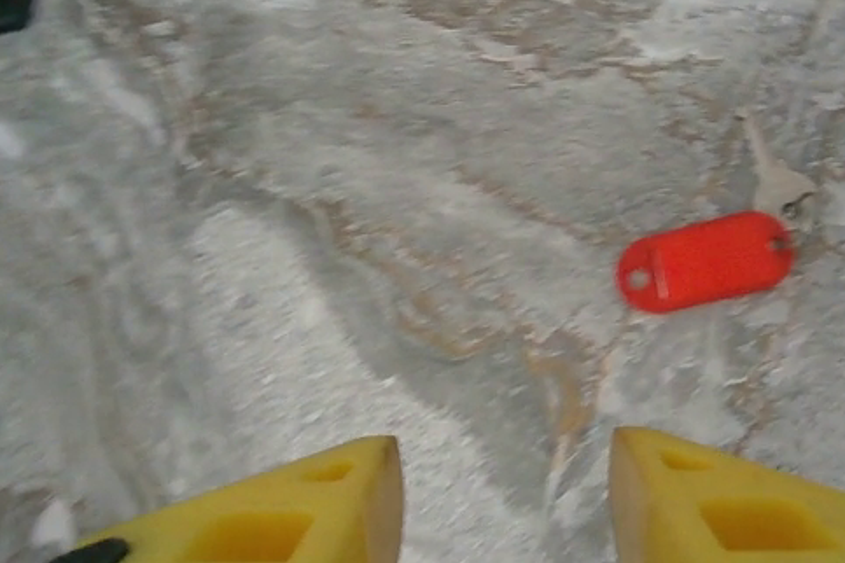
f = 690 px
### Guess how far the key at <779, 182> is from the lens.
19.3 centimeters

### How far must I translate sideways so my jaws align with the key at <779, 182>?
Right: 7.9 centimeters

